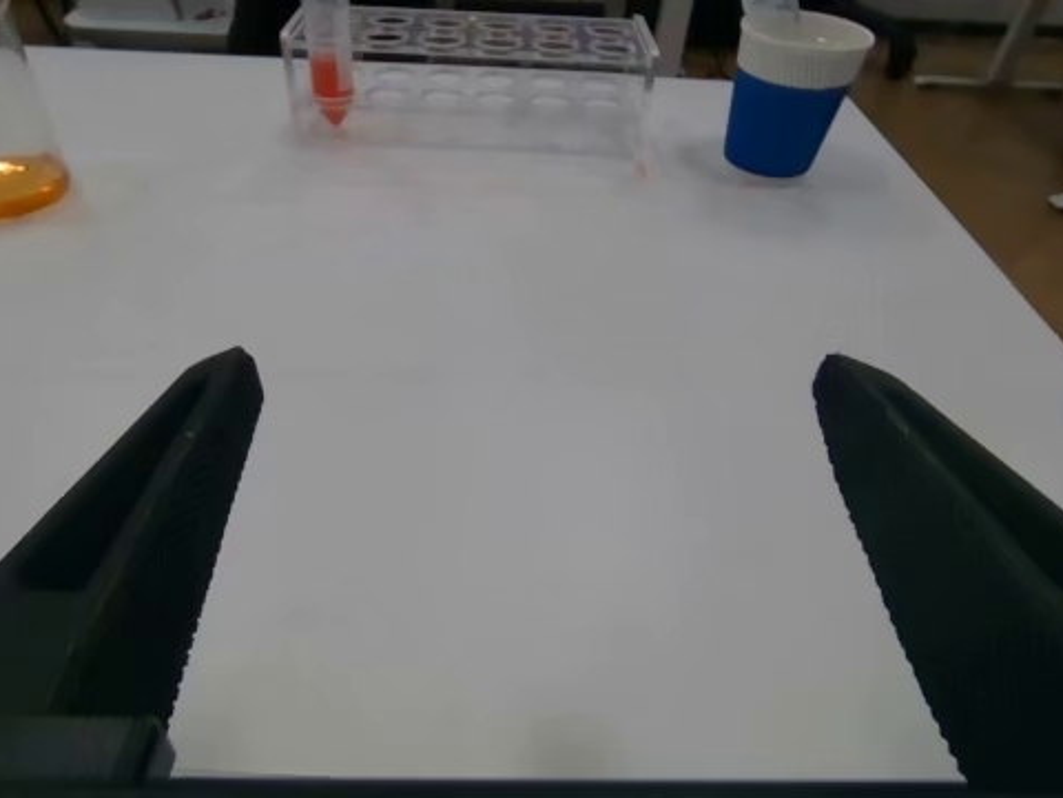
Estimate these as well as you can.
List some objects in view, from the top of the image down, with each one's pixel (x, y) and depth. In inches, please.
1. tube with red liquid: [328, 29]; 17.9 in
2. blue and white cup: [791, 83]; 16.9 in
3. clear test tube rack: [568, 85]; 21.1 in

